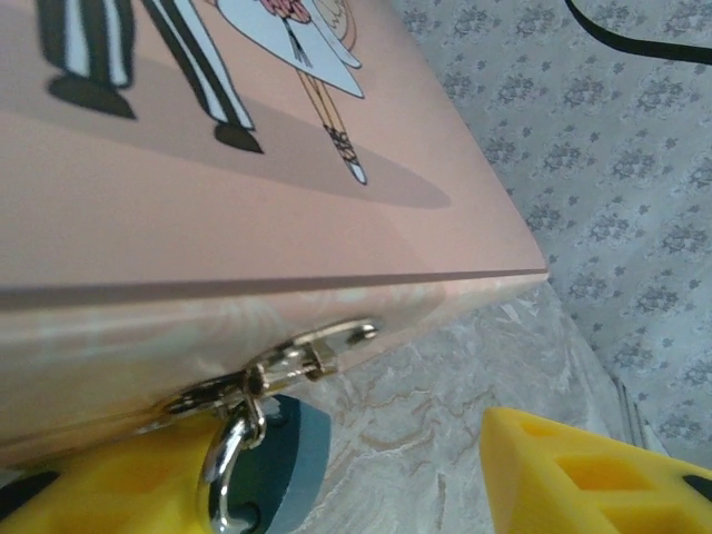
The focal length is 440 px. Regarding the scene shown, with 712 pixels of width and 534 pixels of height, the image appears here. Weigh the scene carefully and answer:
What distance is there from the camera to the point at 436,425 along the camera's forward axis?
0.678 ft

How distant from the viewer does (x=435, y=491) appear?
7.15 inches

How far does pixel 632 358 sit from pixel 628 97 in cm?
35.6

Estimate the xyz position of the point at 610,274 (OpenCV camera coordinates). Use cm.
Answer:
(34.7, 0.9, 60.4)

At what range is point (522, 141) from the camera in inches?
24.36

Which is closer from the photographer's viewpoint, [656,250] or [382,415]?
[382,415]

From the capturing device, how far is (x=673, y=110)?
53.6 centimetres

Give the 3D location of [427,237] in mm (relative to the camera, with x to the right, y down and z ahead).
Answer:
(12, -5, 77)

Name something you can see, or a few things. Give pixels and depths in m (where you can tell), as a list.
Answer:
- padlock (287, 454)
- pink tin (200, 189)
- marble table (445, 378): 0.237 m
- hasp (278, 365)

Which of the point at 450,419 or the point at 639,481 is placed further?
the point at 450,419

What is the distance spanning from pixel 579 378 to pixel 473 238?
425 millimetres

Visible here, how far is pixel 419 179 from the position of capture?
90 mm

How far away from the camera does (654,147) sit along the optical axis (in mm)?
552

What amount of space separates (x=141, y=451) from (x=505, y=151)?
643 millimetres

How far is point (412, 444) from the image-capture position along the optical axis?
18.6 cm

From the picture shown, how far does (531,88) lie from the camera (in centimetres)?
59.9

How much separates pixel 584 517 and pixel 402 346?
6.43 inches

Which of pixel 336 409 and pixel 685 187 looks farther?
pixel 685 187
